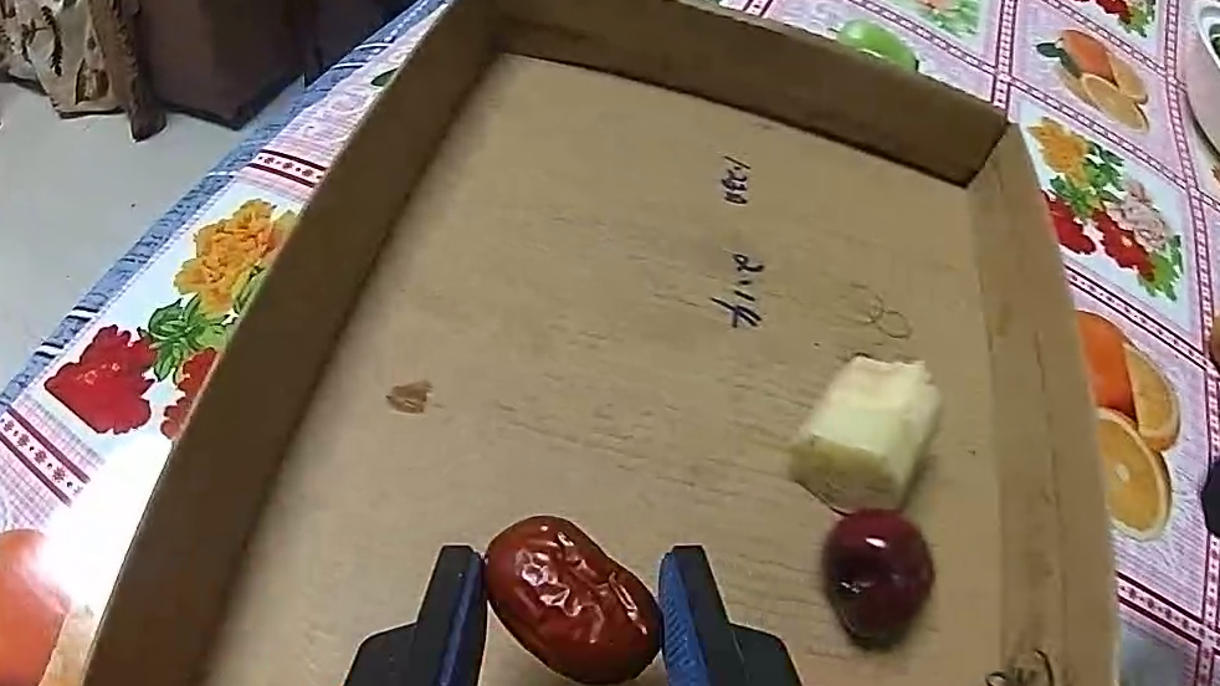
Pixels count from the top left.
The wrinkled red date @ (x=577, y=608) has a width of 0.8in.
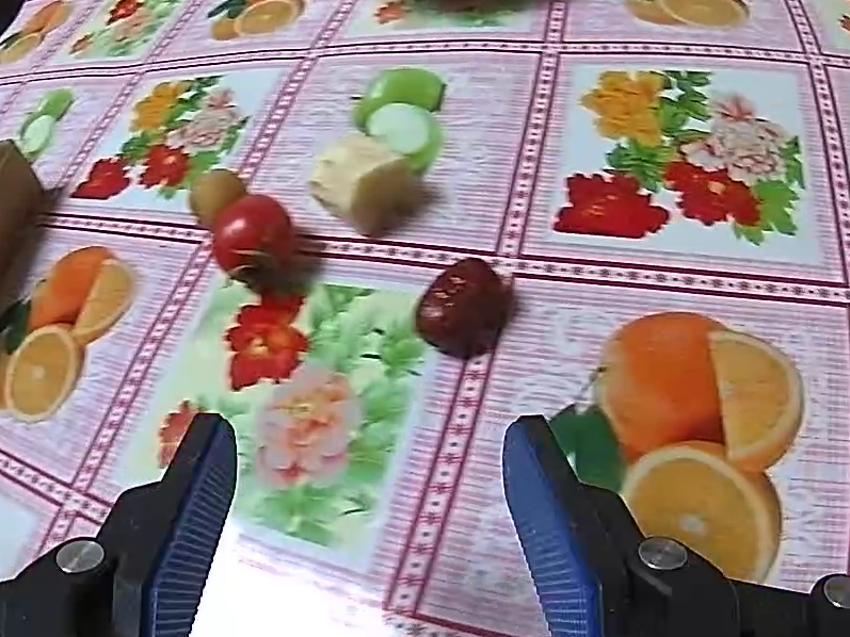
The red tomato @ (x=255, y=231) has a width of 1.2in.
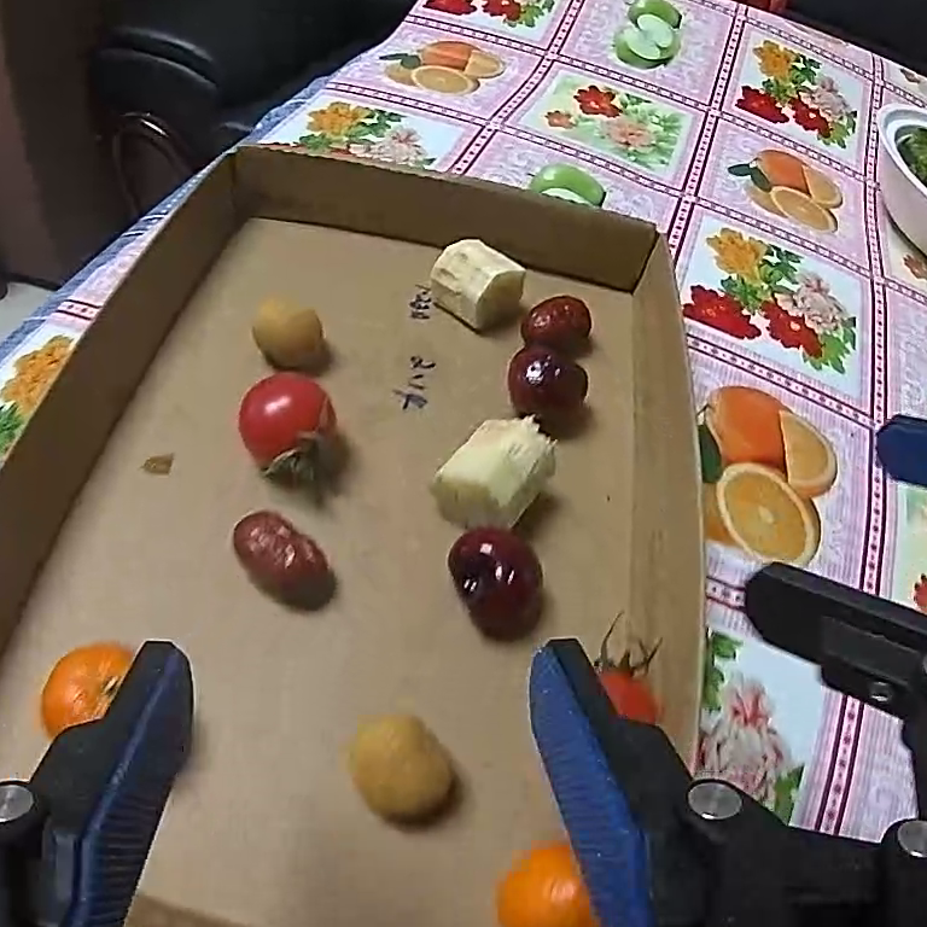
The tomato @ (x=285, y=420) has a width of 1.2in.
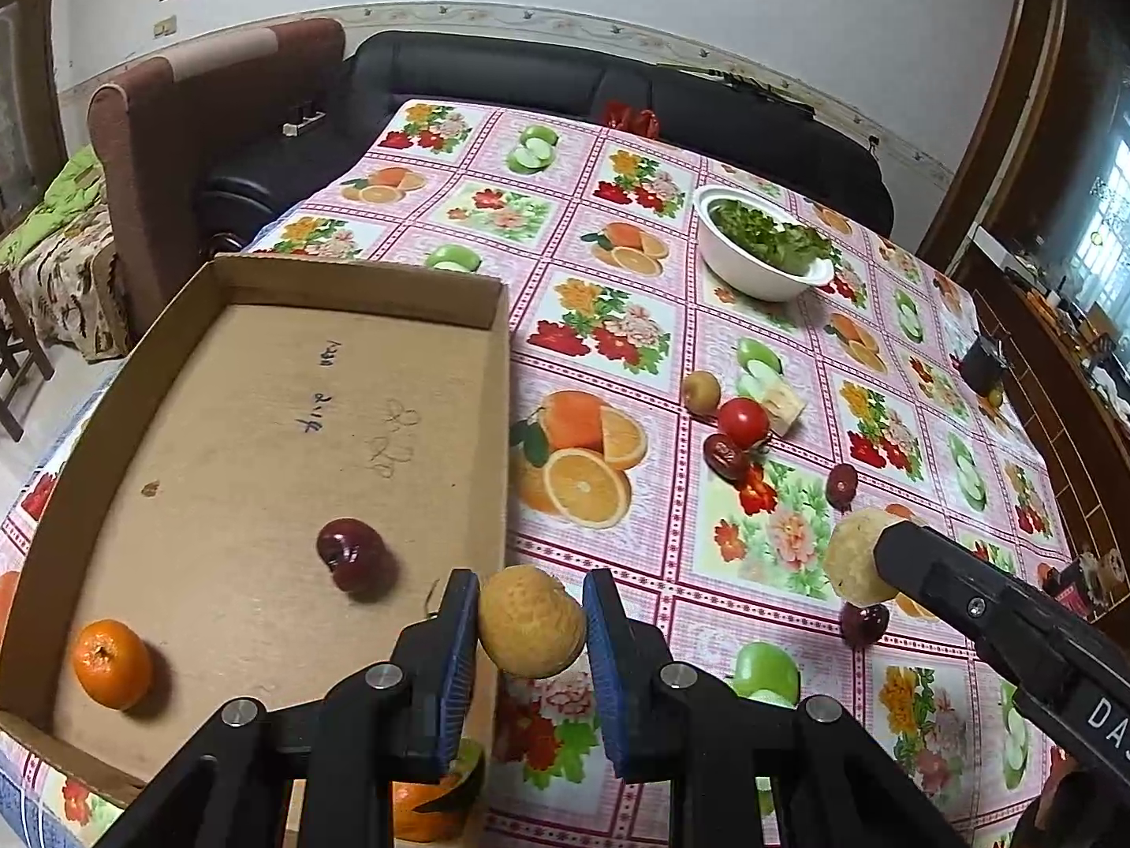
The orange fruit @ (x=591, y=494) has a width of 1.9in.
